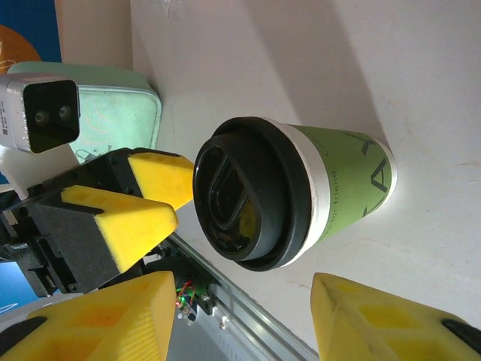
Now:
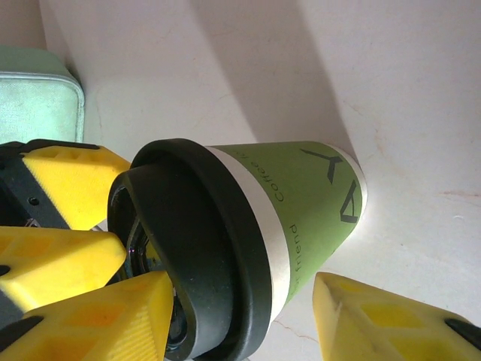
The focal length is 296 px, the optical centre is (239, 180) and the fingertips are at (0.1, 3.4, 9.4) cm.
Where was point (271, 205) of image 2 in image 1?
[319, 155]
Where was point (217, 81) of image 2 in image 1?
[276, 89]
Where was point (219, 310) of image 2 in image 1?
[276, 214]
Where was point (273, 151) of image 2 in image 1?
[320, 128]
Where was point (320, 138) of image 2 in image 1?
[359, 129]
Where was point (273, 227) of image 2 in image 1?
[319, 168]
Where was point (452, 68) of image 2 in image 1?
[465, 65]
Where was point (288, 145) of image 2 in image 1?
[334, 130]
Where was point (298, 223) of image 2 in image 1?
[338, 172]
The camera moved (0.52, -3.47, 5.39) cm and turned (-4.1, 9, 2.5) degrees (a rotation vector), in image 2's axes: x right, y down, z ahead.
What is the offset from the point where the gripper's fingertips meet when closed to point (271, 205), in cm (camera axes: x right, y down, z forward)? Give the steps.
In image 1: (319, 155)
Lens distortion: small
With the camera's turn undone = (319, 155) rotated by (4.1, -9, -2.5) degrees = (270, 132)
Parallax in y = 132 - 205 = -73 px
Pixels from centre = 132 - 180 = -48 px
Depth = (focal length × move down - pixels from centre × move ahead) / parallax = (296 × (-3.47) - (-48) × 5.39) / (-73) = (-1027.12 - (-258.72)) / (-73) = -768.4 / (-73) = 10.5 cm
Right of the camera = (x - centre x) × depth / focal length = (271 - 239) × 10.5 / 296 = 1.1 cm
Down from the camera = (y - centre y) × depth / focal length = (205 - 180) × 10.5 / 296 = 0.9 cm
From the fingertips = (right, down, depth) - fingertips = (1.1, 0.9, 10.5) - (0.1, 3.4, 9.4) = (1.0, -2.5, 1.1) cm
Would closing now pinch that exact spot? no
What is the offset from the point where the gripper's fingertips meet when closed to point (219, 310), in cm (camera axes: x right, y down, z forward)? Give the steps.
In image 1: (276, 214)
Lens distortion: small
With the camera's turn undone = (276, 214) rotated by (4.1, -9, -2.5) degrees = (230, 192)
Parallax in y = 192 - 310 = -118 px
Pixels from centre = 192 - 180 = 12 px
Depth = (focal length × move down - pixels from centre × move ahead) / parallax = (296 × (-3.47) - 12 × 5.39) / (-118) = (-1027.12 - 64.68) / (-118) = -1091.8 / (-118) = 9.3 cm
Right of the camera = (x - centre x) × depth / focal length = (219 - 239) × 9.3 / 296 = -0.6 cm
Down from the camera = (y - centre y) × depth / focal length = (310 - 180) × 9.3 / 296 = 4.1 cm
From the fingertips = (right, down, depth) - fingertips = (-0.6, 4.1, 9.3) - (0.1, 3.4, 9.4) = (-0.7, 0.7, -0.1) cm
Would closing now pinch that exact spot? yes
